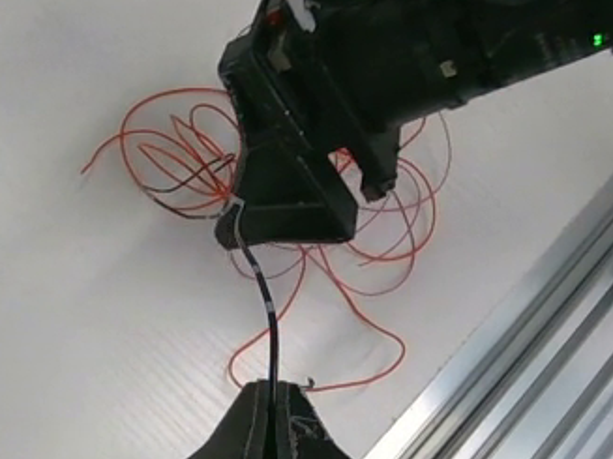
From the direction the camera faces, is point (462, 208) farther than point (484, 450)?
Yes

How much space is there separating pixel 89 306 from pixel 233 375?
95 mm

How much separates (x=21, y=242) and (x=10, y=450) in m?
0.122

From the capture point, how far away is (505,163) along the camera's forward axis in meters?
0.526

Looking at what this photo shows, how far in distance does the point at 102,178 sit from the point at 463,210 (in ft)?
0.782

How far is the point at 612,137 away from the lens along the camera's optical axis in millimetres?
557

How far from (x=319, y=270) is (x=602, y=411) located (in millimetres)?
209

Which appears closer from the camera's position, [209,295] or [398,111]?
[398,111]

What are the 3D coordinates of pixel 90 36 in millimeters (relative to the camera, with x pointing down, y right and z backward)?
(-126, -144, -491)

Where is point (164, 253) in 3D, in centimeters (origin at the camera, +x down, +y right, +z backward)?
(1.6, -9.0, -44.9)

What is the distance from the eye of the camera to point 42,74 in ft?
1.555

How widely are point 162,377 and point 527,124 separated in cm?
31.4

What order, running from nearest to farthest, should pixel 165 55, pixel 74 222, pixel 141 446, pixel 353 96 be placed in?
pixel 353 96, pixel 141 446, pixel 74 222, pixel 165 55

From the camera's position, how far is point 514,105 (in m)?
0.546

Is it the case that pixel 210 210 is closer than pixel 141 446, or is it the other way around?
pixel 141 446

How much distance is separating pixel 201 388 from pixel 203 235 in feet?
0.315

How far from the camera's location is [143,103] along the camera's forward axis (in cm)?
48.1

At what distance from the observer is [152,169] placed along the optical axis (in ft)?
1.531

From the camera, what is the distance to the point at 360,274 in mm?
474

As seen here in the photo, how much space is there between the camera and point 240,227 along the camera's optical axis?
35.7 centimetres

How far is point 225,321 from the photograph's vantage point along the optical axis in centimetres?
44.3

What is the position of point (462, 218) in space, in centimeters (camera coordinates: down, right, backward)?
(-0.6, 10.1, -50.3)

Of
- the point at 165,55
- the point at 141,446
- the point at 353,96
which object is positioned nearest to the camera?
the point at 353,96
